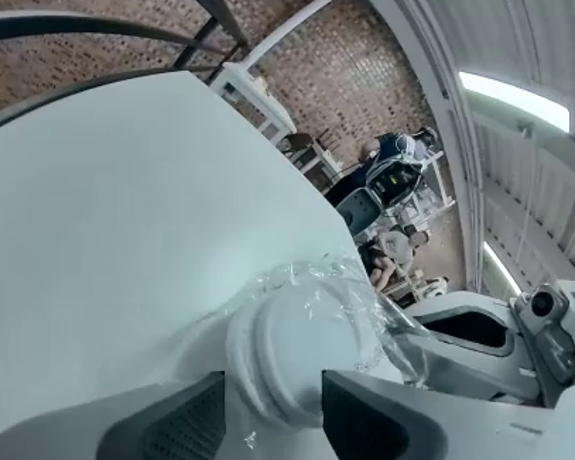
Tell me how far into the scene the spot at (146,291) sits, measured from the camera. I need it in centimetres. Somewhere near 10.6 centimetres.
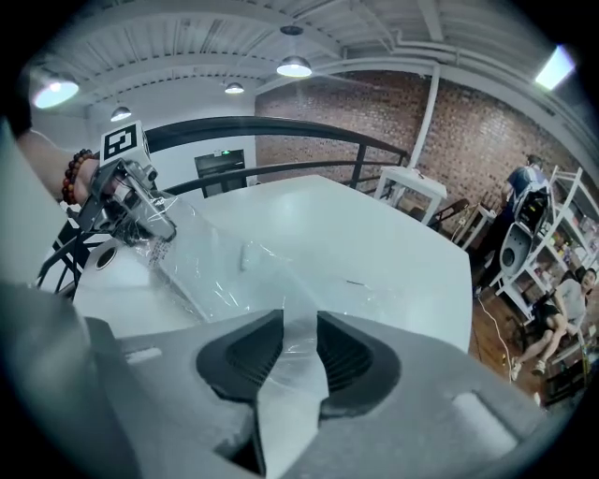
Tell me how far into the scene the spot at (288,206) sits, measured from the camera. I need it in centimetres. Somewhere near 33.5 centimetres.
